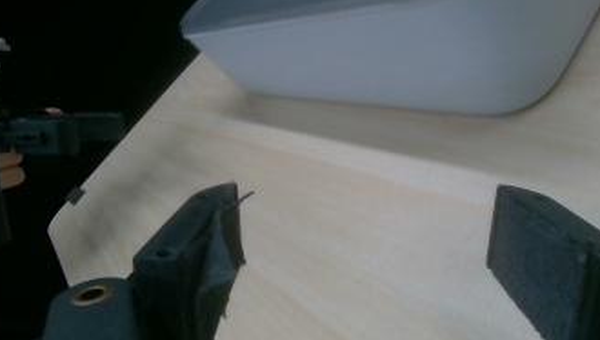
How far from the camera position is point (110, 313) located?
6.2 cm

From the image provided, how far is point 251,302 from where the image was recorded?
0.222 metres

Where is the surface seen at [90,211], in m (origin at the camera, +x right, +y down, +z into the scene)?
(-0.232, 0.047, 0.454)

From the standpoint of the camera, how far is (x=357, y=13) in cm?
18.7

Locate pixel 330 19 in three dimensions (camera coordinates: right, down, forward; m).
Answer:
(0.016, -0.078, 0.205)

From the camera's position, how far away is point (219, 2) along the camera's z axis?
327mm

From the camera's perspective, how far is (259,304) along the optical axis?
0.715 feet

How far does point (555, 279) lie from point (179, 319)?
0.231ft

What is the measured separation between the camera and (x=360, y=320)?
176 mm

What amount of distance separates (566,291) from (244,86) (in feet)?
1.116

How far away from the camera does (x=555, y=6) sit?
157 mm

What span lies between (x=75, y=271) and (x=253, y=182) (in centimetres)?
21.4

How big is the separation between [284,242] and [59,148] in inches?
7.01

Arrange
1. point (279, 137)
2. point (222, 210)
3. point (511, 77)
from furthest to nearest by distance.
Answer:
1. point (279, 137)
2. point (511, 77)
3. point (222, 210)

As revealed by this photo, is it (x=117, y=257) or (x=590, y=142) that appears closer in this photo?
(x=590, y=142)

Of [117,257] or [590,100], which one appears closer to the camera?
[590,100]

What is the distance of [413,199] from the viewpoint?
20.0cm

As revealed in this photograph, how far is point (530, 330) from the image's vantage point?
0.438 feet

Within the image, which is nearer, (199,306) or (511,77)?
(199,306)

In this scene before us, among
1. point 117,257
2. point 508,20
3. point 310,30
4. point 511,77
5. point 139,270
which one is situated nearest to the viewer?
point 139,270

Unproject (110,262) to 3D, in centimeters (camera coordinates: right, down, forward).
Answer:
(-16.2, 8.0, 34.8)

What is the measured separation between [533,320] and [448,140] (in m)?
0.142

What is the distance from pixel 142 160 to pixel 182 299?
1.349 feet
